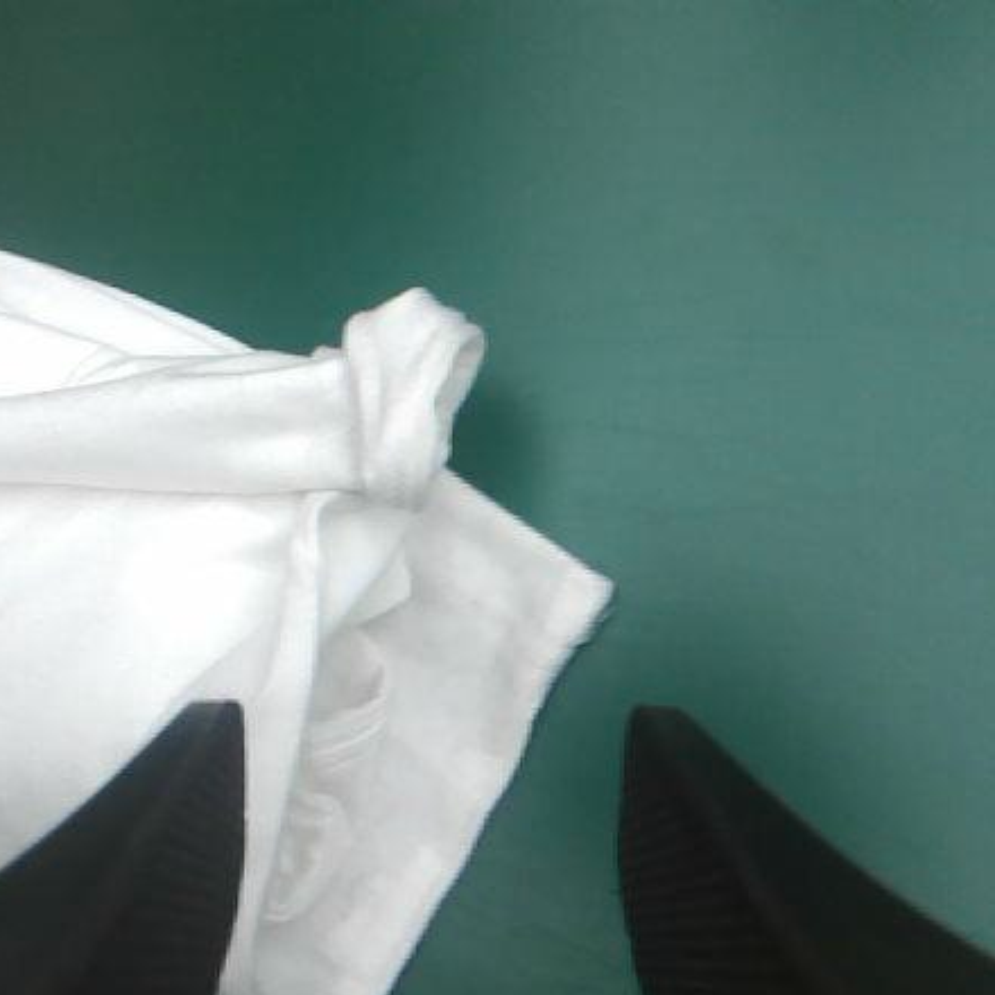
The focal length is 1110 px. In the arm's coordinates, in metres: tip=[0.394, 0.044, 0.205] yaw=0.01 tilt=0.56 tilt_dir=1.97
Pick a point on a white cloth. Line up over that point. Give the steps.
White cloth: pixel (23, 514)
Going straight down, the gripper lands at: (556, 725)
Offset right in the picture ≈ -0.130 m
Offset up in the picture ≈ 0.047 m
Picture right, in the arm's axes = (cos(yaw), sin(yaw)) = (cos(0.01), sin(0.01)) = (1.000, 0.010)
Picture up, in the arm's axes = (-sin(yaw), cos(yaw)) = (-0.010, 1.000)
Move = offset right · picture right + offset up · picture up = -0.130 · (1.000, 0.010) + 0.047 · (-0.010, 1.000) = (-0.130, 0.046) m
Target = tip + move = (0.394, 0.044) + (-0.130, 0.046) = (0.264, 0.090) m
Distance to move = √((-0.130)² + 0.046²) = 0.138 m
Lined up to begin with (within 0.02 m)? 0.138 ≥ 0.02, so no
